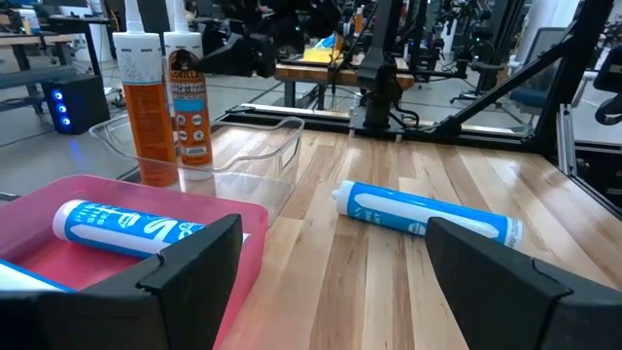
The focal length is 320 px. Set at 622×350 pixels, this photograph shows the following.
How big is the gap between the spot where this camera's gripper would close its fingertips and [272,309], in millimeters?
222

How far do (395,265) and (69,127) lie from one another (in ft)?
10.979

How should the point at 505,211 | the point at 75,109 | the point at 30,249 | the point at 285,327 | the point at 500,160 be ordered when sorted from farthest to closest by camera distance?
the point at 75,109, the point at 500,160, the point at 505,211, the point at 30,249, the point at 285,327

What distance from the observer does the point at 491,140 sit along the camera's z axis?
716 millimetres

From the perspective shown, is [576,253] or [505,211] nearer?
[576,253]

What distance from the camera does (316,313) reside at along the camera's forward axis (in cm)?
29.7

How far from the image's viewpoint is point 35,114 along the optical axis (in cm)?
333.9

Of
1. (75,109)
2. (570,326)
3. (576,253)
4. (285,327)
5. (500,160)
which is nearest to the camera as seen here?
(570,326)

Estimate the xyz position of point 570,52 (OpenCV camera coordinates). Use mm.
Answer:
(497, -243, 603)

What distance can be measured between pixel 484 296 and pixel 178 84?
0.461 metres

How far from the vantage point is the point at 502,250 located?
0.079m

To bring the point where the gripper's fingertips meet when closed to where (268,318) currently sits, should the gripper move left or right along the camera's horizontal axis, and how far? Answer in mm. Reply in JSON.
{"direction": "left", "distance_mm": 51}

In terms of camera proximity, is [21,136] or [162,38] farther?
[21,136]

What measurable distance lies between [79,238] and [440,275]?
0.384 meters

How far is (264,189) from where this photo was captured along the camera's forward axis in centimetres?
44.3

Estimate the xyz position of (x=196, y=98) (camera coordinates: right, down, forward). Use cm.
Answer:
(-17.0, -11.6, 45.9)

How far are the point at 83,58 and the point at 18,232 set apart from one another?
13.471 feet

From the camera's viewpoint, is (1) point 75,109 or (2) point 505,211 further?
(1) point 75,109

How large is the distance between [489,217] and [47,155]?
3.129 m

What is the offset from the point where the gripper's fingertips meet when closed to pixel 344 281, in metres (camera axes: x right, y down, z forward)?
(0.023, 0.091, 0.226)

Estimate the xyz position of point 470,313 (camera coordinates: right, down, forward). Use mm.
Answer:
(42, 36, 83)

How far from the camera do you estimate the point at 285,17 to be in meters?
0.506

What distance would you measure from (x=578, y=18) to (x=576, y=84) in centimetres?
12.0

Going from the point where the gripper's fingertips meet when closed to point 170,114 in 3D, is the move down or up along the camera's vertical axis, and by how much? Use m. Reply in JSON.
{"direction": "up", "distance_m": 0.113}

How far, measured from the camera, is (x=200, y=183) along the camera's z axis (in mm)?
417

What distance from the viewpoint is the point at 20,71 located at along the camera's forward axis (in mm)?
2796

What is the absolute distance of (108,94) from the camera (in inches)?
132.50
